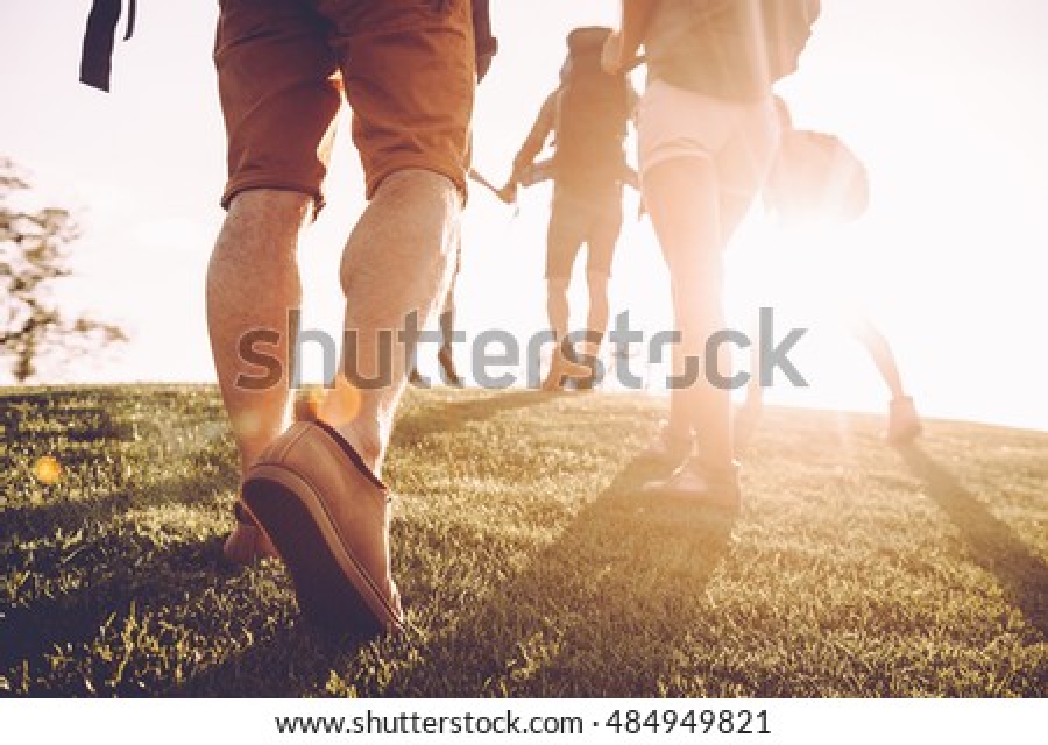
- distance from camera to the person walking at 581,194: 13 feet
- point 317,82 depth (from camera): 4 feet
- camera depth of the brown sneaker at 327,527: 3 feet
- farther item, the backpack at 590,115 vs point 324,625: the backpack at 590,115
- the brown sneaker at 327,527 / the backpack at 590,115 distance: 11 feet
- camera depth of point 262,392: 4 feet
